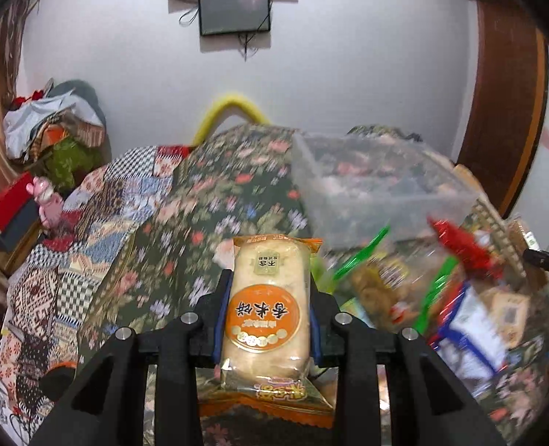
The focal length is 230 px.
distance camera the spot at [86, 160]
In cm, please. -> approximately 97.3 cm
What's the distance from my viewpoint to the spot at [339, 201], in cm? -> approximately 19.1 cm
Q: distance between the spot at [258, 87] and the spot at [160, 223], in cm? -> approximately 119.3 cm
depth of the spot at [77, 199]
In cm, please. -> approximately 63.2 cm
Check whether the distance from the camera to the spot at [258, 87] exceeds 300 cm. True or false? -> false
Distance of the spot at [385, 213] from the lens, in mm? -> approximately 209 mm
